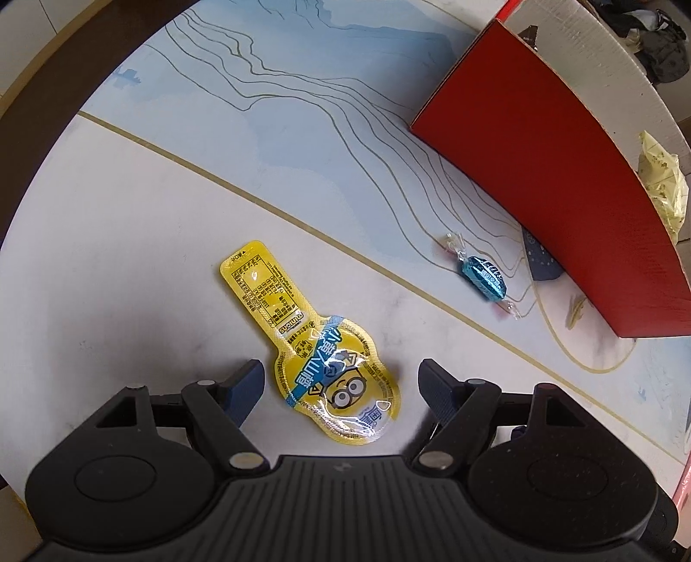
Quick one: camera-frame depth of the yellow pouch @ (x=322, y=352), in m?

It's about 0.160 m away.

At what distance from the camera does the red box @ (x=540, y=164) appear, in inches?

6.0 in, roughly.

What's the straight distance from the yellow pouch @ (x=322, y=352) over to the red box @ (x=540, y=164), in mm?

Roughly 162 mm in a straight line.

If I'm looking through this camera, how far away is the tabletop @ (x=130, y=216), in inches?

It's roughly 6.1 in from the lens.

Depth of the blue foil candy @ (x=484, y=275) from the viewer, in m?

Approximately 0.186 m.

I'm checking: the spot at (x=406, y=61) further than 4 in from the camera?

Yes

